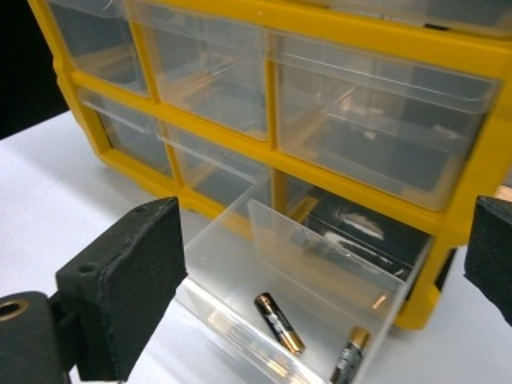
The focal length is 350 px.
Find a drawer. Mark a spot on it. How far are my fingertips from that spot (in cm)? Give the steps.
Where the fingertips would meet: at (322, 212), depth ~ 11.2 cm
Drawer: at (381, 116), depth ~ 18.0 cm
Forward = object depth - fingertip depth = 18.0 - 11.2 = 6.8 cm
Right of the fingertips ~ 3.6 cm
Down from the fingertips ~ -4.6 cm
Distance = sqrt(forward**2 + right**2 + down**2) = sqrt(6.8**2 + 3.6**2 + (-4.6)**2) = 9.0 cm
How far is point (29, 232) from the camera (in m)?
0.344
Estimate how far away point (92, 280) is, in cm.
6.2
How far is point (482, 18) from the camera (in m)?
0.134
